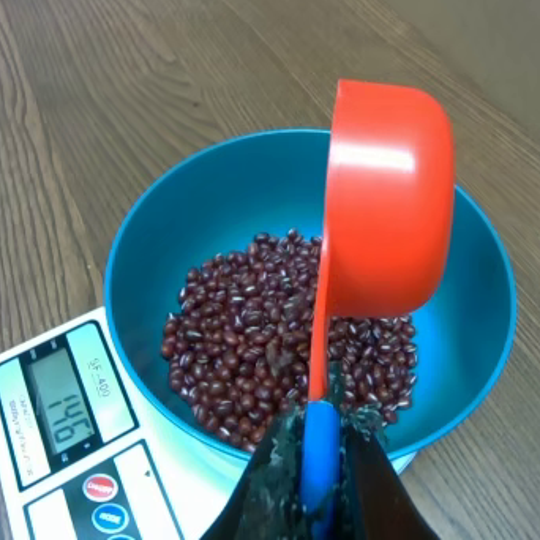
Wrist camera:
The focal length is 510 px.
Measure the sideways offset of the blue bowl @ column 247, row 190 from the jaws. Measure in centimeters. left: 4.8
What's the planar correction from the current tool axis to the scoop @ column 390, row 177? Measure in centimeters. right: 1.2, up: 4.1
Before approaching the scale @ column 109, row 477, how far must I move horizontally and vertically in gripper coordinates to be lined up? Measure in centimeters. left: 10.3, down: 11.8
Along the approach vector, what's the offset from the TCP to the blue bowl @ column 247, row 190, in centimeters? 19.1
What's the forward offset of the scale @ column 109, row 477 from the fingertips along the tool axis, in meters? 0.096
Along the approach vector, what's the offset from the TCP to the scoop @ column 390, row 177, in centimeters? 3.4
